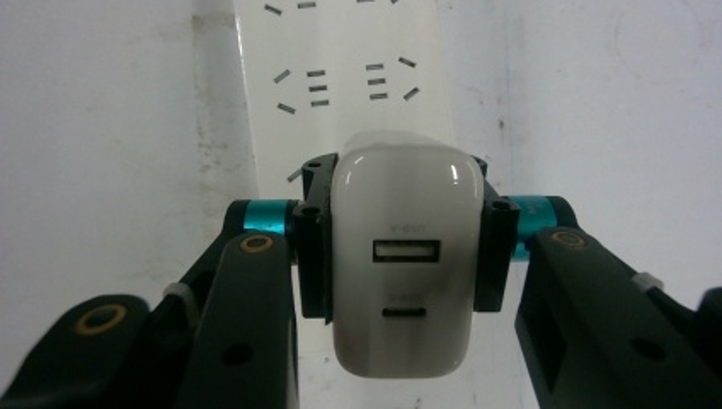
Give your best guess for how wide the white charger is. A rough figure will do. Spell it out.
Thirty-four millimetres
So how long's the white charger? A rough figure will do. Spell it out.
Sixty millimetres
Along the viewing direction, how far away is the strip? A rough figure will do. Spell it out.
One hundred fifty-seven millimetres
